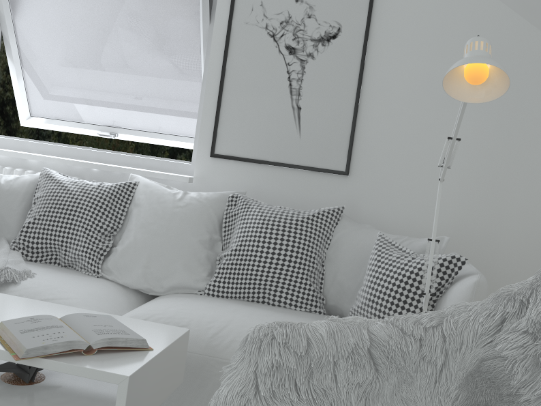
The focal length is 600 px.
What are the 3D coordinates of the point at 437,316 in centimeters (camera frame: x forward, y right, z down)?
(140, 39, 26)

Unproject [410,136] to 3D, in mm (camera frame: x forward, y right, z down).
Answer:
(2965, 688, -328)

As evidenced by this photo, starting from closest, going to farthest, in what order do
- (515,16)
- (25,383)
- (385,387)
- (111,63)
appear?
(385,387) → (25,383) → (515,16) → (111,63)

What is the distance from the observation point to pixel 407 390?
4.41 feet

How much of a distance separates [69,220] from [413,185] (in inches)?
64.3

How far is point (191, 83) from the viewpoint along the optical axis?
3.51 meters

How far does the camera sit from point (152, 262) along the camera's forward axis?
257 cm

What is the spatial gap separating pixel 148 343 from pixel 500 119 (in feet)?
6.76

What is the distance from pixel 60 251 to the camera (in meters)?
2.71

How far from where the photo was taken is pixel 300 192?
307 cm

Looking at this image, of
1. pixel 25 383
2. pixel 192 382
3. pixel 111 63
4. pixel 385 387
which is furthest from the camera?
pixel 111 63

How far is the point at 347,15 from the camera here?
2.99 meters

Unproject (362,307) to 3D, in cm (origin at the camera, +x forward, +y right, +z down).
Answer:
(226, 34, 39)

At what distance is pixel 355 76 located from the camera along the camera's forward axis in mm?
2992

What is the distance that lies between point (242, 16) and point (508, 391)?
2.36 metres

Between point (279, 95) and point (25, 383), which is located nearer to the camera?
point (25, 383)

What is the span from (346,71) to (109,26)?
142 centimetres

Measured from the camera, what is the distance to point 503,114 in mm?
2885

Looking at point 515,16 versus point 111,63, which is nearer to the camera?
point 515,16

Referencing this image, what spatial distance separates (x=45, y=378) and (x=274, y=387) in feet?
2.36

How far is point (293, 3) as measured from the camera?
3033mm

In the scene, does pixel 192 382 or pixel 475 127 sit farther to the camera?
pixel 475 127

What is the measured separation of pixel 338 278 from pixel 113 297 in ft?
3.03
